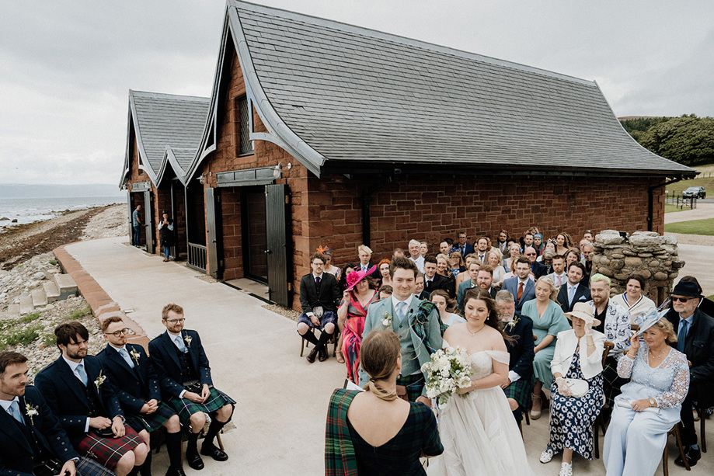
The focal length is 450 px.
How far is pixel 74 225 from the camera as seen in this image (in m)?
43.1

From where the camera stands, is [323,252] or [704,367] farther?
[323,252]

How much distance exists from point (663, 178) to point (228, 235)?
14656 millimetres

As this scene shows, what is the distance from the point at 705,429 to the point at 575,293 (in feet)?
6.28

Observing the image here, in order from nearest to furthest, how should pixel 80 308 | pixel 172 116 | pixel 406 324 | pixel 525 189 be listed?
pixel 406 324, pixel 80 308, pixel 525 189, pixel 172 116

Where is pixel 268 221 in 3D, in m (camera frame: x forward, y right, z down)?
(9.87, -1.96, -0.36)

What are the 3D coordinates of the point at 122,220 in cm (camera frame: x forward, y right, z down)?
(4509, -2372, -181)

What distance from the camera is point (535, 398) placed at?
5.09 meters

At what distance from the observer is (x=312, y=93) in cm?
1008

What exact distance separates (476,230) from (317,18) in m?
6.95

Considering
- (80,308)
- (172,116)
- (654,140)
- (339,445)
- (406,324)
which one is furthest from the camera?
(654,140)

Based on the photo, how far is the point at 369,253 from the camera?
24.3ft

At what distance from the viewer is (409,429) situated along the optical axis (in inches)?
89.6

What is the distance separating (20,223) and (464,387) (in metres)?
70.5

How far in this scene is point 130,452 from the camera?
3.59 metres

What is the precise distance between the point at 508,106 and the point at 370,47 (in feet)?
16.7

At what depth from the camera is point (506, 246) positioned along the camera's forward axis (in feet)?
34.7

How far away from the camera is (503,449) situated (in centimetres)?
350

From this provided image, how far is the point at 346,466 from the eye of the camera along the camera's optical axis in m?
2.28

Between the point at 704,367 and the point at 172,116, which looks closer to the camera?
the point at 704,367

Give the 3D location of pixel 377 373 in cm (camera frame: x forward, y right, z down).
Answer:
(228, 11, 70)

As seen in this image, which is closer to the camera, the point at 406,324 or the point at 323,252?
the point at 406,324

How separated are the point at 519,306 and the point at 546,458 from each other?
245 centimetres
